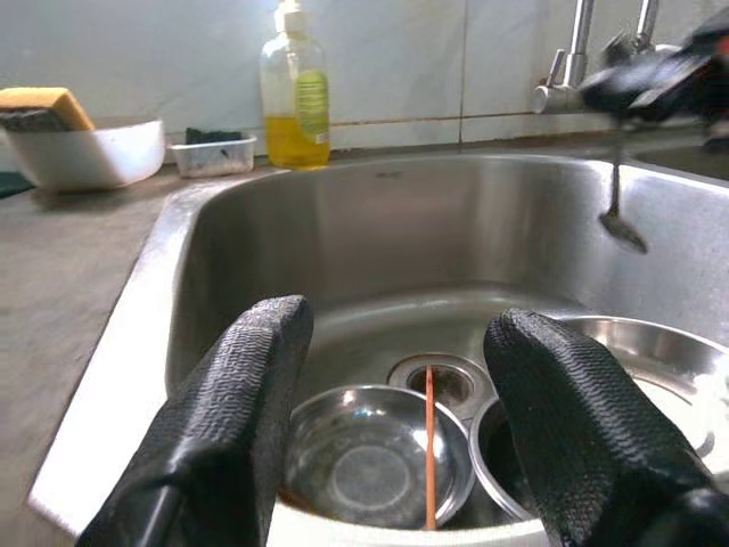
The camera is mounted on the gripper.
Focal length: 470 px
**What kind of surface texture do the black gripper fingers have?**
A fine, woven-looking texture

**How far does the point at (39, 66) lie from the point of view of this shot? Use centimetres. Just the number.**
47.2

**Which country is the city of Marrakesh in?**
Marrakesh is in Morocco.

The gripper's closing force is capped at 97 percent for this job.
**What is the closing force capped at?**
97 percent

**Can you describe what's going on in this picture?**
A robot gripper with two black fingers is positioned over a stainless steel sink holding metal dishes. Another dark gripper at the upper right appears to be holding a spoon. Along the counter behind are a white bowl with a sponge, a small plastic tub and a pump bottle.

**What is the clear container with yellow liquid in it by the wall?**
It is a pump bottle with a green label.

